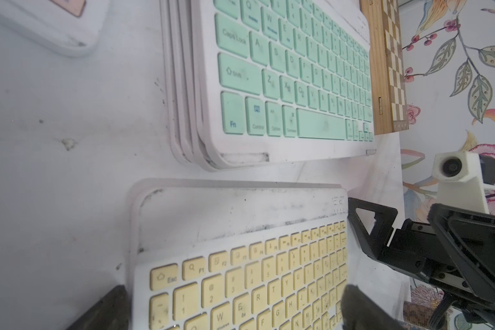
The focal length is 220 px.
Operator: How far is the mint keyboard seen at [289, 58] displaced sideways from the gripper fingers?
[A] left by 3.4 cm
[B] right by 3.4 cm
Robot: [B] right by 3.4 cm
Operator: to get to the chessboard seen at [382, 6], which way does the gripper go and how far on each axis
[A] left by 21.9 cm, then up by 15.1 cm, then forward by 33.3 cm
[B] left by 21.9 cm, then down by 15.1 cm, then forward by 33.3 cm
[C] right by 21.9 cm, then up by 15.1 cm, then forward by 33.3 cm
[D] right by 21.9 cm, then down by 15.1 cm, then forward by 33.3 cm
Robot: [C] right by 21.9 cm, then up by 15.1 cm, then forward by 33.3 cm
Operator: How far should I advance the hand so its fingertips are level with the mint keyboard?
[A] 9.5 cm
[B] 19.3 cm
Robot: [A] 9.5 cm
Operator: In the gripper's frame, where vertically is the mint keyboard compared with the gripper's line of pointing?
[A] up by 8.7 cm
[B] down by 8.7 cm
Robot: [A] up by 8.7 cm
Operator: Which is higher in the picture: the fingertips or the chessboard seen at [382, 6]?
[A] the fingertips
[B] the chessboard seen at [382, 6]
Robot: [B] the chessboard seen at [382, 6]
